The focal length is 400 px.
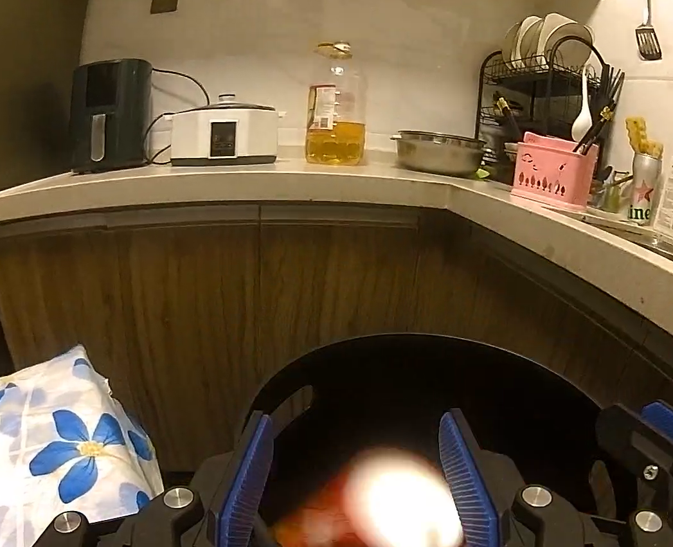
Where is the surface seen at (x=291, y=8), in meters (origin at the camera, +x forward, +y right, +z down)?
(1.037, -0.149, -0.834)

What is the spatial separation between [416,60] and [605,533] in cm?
134.2

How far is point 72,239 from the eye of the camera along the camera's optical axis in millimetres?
631

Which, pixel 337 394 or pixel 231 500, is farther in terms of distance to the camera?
pixel 337 394

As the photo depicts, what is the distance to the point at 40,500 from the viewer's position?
182mm

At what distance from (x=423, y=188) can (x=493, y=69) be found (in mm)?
784

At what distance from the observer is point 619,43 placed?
780 millimetres

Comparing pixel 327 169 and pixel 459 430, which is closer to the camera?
pixel 459 430

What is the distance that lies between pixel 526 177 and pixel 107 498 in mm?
797

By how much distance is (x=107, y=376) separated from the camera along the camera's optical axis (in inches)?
28.58

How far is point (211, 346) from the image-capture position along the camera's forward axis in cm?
74.4

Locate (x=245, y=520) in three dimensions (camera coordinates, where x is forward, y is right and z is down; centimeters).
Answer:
(7.6, -2.2, 5.5)

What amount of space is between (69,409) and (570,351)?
531 millimetres

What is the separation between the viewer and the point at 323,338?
0.780m

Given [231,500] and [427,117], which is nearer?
[231,500]

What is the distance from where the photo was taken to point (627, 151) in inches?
32.53

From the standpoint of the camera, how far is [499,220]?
529 millimetres
